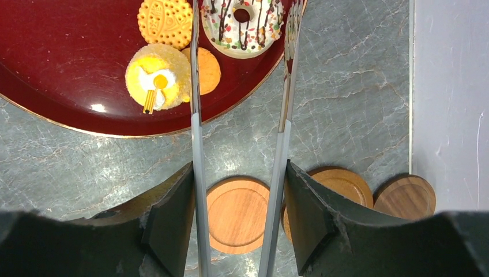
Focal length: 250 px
**Question:** In a mirror-image copy of this photo, is the yellow biscuit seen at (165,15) to the right or left of the sprinkled doughnut?
**Answer:** right

**Question:** Spin the picture half a turn in its own plane. Which side of the sprinkled doughnut is the yellow biscuit on then, left or right?
**Answer:** right

